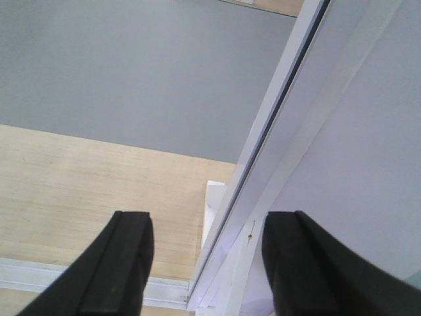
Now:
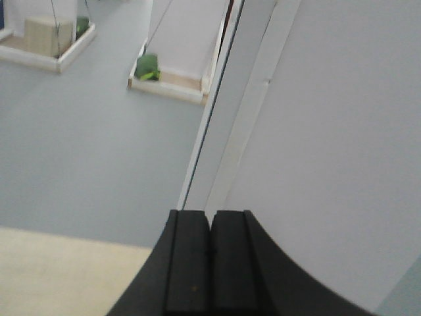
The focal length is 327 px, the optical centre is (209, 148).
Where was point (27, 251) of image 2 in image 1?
[88, 167]
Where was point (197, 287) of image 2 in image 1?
on the gripper
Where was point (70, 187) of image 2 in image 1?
[123, 105]
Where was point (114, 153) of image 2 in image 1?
[163, 70]
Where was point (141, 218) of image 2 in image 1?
[193, 139]
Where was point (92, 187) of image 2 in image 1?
[143, 106]
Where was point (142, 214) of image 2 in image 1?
[193, 135]
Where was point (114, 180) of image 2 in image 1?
[164, 99]
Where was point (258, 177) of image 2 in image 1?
[363, 119]
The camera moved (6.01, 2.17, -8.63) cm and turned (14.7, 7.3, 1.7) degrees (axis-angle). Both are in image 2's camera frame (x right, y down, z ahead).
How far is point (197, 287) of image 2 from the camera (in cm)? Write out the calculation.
In image 1: it moves with the camera, so can't triangulate
Depth by eye: about 7.7 cm
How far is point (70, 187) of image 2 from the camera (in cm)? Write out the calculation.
In image 1: (123, 105)
Lens distortion: small
Without the rotation = (123, 105) rotated by (-14.7, -7.3, -1.7) degrees = (76, 193)
Parallax in x = 76 - 70 = 6 px, too small to triangulate
Depth by eye: about 179.6 cm
